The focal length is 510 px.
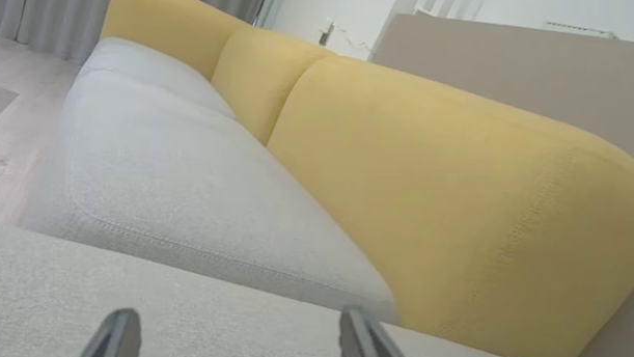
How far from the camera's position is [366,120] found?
122.2cm

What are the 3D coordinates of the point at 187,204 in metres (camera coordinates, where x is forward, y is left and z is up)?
(0.687, 0.176, -0.034)

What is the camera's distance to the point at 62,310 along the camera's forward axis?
1.022ft

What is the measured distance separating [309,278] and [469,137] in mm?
388

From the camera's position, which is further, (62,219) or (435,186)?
(435,186)

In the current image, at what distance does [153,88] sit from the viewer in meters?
1.425

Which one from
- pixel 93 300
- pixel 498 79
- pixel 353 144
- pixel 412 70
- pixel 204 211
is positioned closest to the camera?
pixel 93 300

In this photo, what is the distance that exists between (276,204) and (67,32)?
121.93 inches

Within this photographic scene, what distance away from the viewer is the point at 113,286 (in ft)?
1.219

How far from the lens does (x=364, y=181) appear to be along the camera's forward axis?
112.4 cm

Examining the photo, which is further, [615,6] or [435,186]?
[615,6]

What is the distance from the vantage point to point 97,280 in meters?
0.371

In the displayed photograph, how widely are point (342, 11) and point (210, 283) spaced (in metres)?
2.090

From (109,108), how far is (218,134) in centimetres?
26.3

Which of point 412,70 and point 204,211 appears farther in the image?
point 412,70

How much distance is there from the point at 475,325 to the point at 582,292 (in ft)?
0.563

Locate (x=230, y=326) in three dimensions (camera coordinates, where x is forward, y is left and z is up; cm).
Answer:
(39.5, 6.8, -11.8)

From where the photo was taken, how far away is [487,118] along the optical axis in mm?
922

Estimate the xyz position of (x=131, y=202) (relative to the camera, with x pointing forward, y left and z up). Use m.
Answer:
(0.631, 0.235, -0.028)

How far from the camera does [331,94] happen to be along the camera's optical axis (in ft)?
4.734

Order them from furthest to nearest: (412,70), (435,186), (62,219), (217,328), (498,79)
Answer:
(412,70) > (498,79) > (435,186) > (62,219) > (217,328)

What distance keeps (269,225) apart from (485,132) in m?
0.393

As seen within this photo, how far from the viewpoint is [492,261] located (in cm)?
77.9
